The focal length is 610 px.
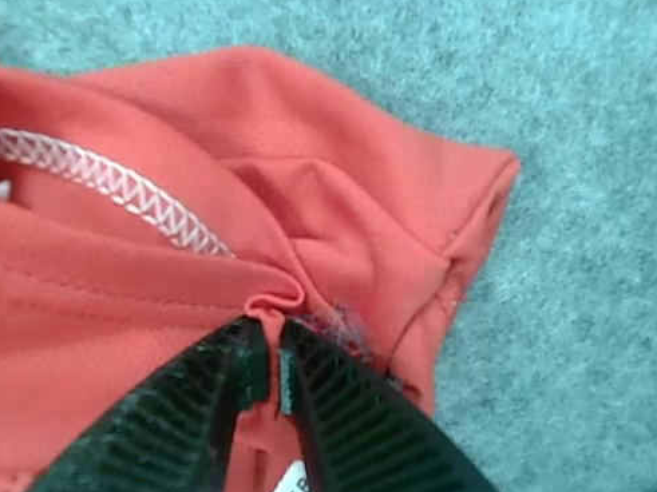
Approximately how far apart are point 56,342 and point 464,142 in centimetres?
9.8

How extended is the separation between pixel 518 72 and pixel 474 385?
7.0 centimetres

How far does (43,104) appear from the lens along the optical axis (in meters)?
0.122

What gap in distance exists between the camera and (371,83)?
12.6cm

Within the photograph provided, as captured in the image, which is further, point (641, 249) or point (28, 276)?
point (641, 249)

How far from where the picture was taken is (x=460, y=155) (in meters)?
0.132

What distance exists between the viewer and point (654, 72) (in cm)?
13.3

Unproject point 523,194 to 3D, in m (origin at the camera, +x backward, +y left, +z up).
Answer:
(-0.134, -0.043, 0.011)

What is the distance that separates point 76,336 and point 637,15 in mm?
137

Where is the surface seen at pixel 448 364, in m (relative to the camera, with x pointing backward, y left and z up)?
(-0.139, -0.027, -0.027)

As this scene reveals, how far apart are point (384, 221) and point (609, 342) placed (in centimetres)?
6.1

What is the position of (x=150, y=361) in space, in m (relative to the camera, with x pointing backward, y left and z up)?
(-0.131, 0.039, -0.025)

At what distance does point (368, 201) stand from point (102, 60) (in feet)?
0.200

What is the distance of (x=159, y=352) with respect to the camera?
0.131 metres

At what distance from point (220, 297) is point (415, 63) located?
0.064m

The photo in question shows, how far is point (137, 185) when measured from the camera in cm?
12.5

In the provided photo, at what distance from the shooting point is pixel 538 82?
130 mm

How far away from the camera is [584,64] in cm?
13.1

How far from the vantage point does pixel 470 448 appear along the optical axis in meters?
0.143
